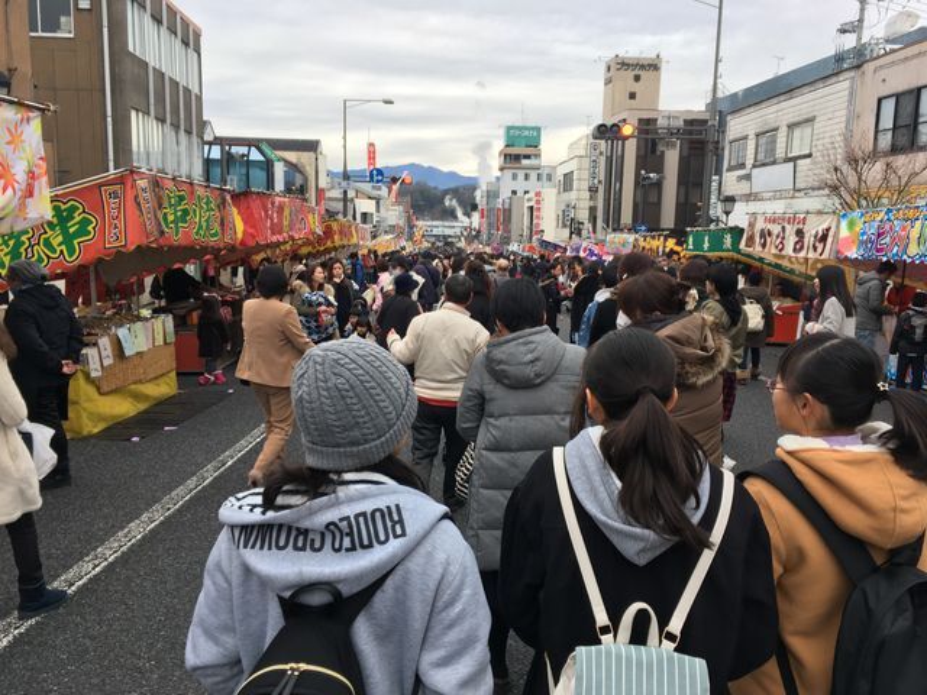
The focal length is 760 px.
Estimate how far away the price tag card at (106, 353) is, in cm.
813.7
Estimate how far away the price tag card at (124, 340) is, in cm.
863.3
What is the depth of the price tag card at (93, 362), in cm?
792.6
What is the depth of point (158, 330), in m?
9.672
